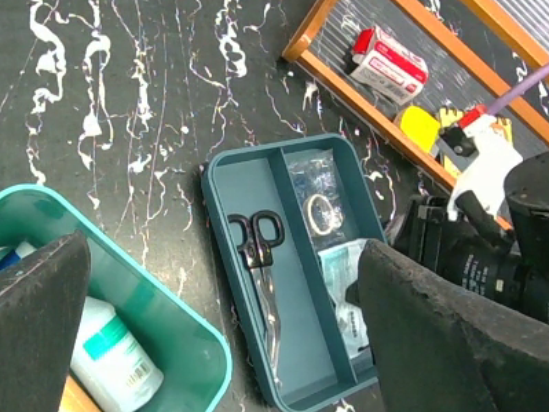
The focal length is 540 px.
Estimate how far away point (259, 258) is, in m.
0.455
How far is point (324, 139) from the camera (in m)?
0.495
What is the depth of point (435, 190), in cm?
57.3
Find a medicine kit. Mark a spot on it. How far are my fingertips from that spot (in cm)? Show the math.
Where the fingertips would meet: at (220, 250), depth ~ 14.9 cm
Medicine kit: at (293, 218), depth ~ 47.8 cm
Forward = object depth - fingertip depth = 47.8 - 14.9 = 32.9 cm
Right of the fingertips ~ 6.1 cm
Down from the fingertips ~ 1.4 cm
Distance = sqrt(forward**2 + right**2 + down**2) = sqrt(32.9**2 + 6.1**2 + 1.4**2) = 33.5 cm
